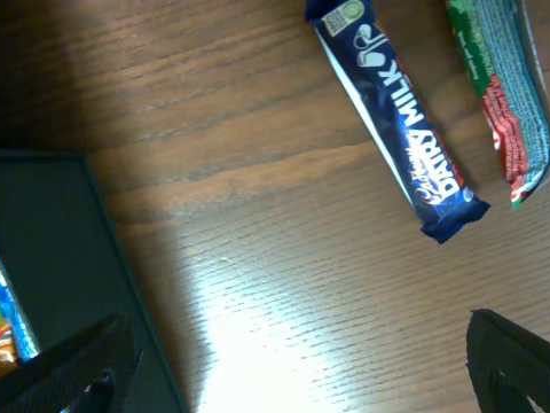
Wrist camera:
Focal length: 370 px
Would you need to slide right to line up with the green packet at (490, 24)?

Yes.

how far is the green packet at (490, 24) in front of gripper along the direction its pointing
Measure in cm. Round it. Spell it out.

Thirteen centimetres.

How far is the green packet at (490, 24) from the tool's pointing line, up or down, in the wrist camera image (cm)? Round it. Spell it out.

Up: eight centimetres.

